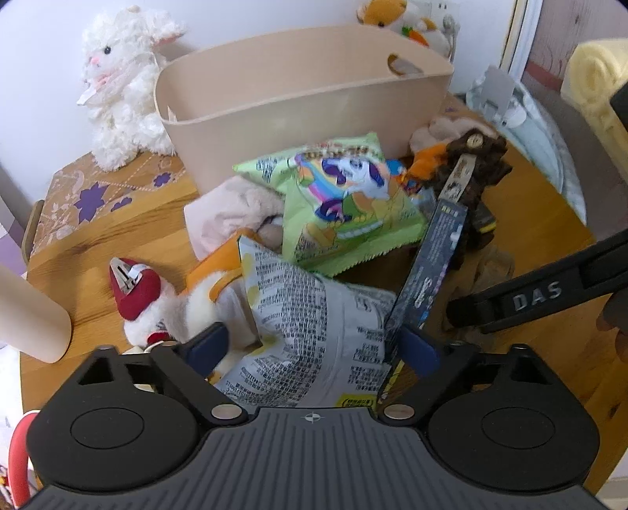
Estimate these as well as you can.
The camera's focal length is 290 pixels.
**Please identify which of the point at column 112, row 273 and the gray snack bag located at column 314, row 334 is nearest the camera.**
The gray snack bag located at column 314, row 334 sits closer.

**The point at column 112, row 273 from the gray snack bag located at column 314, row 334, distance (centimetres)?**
About 21.8 centimetres apart.

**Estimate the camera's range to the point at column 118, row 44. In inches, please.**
I'd say 8.5 inches.

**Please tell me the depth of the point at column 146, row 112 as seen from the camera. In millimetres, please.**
I'd say 288 millimetres.

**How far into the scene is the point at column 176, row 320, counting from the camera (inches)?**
6.6 inches, roughly.

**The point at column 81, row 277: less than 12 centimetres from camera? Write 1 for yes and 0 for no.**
0

